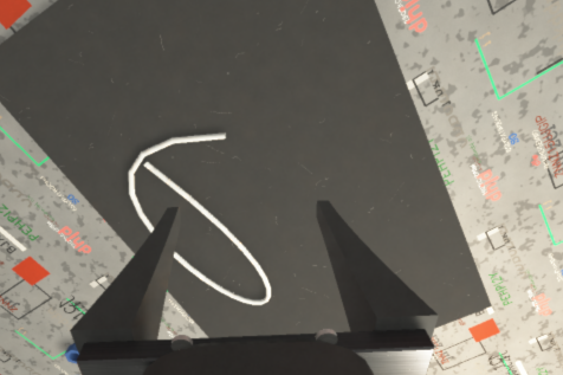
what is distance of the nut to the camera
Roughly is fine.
Around 0.38 meters.
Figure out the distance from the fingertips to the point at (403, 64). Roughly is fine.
Around 0.18 meters.
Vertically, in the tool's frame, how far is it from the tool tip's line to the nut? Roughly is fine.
Down: 0.25 meters.
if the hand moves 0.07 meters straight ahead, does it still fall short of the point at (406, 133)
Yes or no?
Yes.
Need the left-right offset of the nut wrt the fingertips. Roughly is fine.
Left: 0.18 meters.
